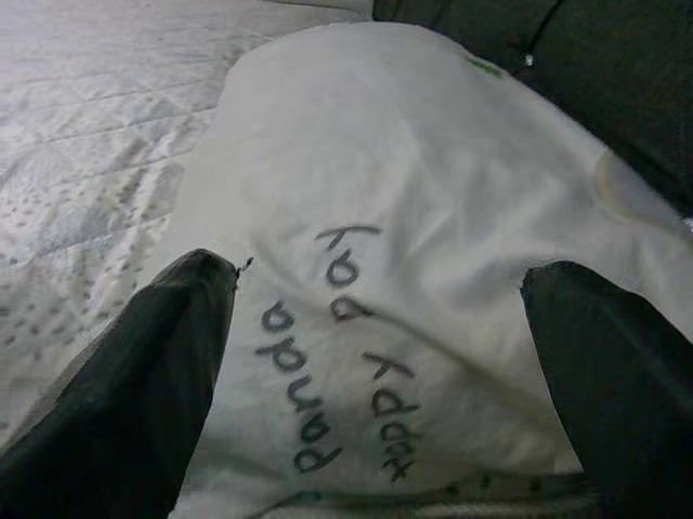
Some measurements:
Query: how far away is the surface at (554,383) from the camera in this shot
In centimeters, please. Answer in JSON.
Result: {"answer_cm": 9.0}
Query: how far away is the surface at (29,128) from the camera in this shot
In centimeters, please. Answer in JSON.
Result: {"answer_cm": 54.1}
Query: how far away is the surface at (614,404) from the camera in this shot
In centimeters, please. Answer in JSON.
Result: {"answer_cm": 7.1}
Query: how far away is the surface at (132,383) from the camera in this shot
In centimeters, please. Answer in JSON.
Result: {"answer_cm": 5.8}
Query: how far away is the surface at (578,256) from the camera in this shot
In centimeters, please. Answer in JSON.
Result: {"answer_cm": 19.9}
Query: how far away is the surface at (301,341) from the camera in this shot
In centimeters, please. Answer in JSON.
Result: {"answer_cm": 20.1}
